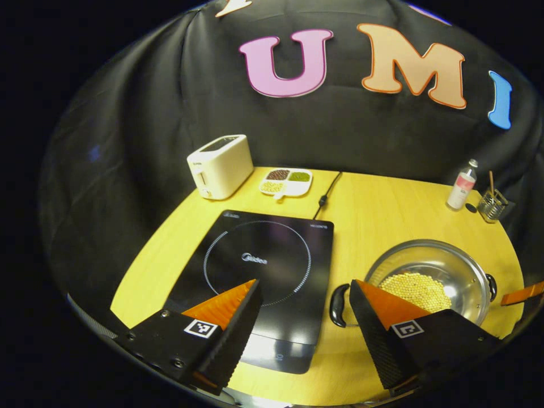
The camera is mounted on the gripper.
Input: Estimate depth: pixel (x=169, y=283). [cm] Answer in JSON.
Output: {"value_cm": 31.3}
Input: What is the distance between the camera and the pot seen at (x=430, y=280)? [cm] Answer in JSON.
Output: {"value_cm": 19.8}
Input: What is the depth value of pixel (x=445, y=191)? [cm] Answer in JSON.
Output: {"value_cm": 41.4}
Input: In this picture, how far from the camera is pixel (x=351, y=94)? [cm] Answer in JSON.
Output: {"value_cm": 38.8}
Input: please estimate depth for pixel (x=221, y=207)
[cm] Answer in JSON.
Output: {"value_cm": 51.0}
Input: Quick one: depth of pixel (x=181, y=307)? [cm] Answer in JSON.
Output: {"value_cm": 22.1}
Input: What's the distance to pixel (x=442, y=178) from the camera position? [cm] Answer in JSON.
Output: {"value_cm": 42.1}
